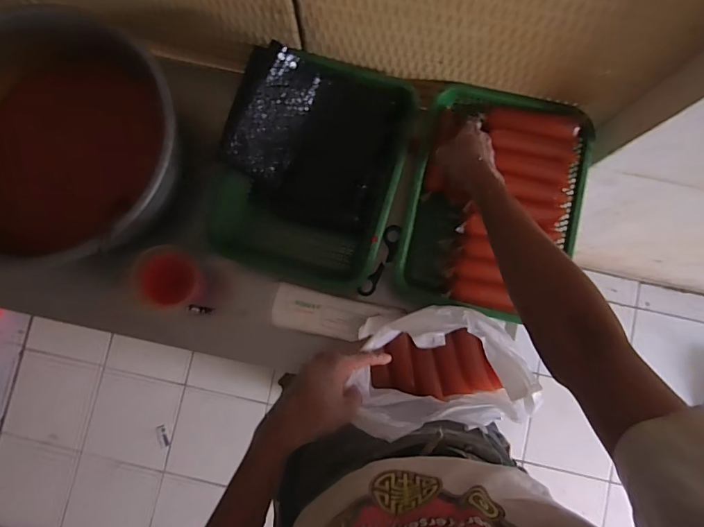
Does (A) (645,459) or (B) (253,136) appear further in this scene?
(B) (253,136)

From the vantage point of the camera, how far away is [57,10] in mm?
606

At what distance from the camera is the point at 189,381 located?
150.8 cm

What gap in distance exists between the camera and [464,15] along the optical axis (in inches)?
21.03

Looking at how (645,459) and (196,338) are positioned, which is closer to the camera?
(645,459)

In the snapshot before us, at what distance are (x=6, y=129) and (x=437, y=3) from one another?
635mm

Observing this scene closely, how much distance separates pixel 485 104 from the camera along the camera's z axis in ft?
2.292

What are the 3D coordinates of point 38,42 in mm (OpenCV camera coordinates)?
(-447, -315, 605)

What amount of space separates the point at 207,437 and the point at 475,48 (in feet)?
4.735

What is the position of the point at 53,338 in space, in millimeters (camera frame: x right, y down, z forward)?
(-1069, 267, 1517)

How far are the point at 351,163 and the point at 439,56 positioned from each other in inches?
8.06

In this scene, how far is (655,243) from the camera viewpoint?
1.210m

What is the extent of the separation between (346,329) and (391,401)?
16.0cm

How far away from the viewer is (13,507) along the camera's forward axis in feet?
4.696

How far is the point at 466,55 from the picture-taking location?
611mm

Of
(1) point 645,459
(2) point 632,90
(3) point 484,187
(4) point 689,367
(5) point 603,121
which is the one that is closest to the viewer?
(1) point 645,459

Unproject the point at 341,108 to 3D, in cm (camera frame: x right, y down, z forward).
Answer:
(-1.7, -24.5, 66.8)

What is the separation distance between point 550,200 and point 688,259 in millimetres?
853

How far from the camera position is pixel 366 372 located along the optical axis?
1.781 ft

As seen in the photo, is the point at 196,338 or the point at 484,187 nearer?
the point at 484,187

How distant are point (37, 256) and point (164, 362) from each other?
92.4cm

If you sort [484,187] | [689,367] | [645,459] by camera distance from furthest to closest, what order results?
[689,367]
[484,187]
[645,459]

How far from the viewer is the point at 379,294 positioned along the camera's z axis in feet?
2.362
